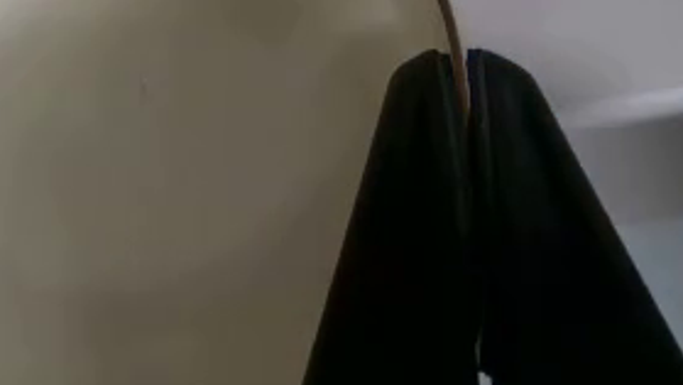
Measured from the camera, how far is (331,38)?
0.148 metres

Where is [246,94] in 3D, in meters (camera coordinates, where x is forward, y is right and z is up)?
(0.155, -0.018, 0.019)

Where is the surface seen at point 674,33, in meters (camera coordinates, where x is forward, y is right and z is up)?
(0.158, 0.069, 0.033)

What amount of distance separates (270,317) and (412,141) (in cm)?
6.3

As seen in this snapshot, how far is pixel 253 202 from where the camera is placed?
15.4cm

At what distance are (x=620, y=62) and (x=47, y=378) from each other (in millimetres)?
129

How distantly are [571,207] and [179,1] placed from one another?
101mm

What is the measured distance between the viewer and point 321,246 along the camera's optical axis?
0.150 meters

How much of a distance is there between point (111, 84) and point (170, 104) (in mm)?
14

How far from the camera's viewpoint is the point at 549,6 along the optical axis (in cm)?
16.7

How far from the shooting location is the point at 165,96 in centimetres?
16.1

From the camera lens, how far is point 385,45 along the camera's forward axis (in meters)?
0.143

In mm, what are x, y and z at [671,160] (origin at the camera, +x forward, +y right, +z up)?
(401, 170, 16)

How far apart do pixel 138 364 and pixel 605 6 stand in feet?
0.387

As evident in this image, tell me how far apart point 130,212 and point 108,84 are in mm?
26

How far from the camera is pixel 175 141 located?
0.524 feet

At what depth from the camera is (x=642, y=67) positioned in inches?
6.27

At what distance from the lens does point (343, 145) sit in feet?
0.485
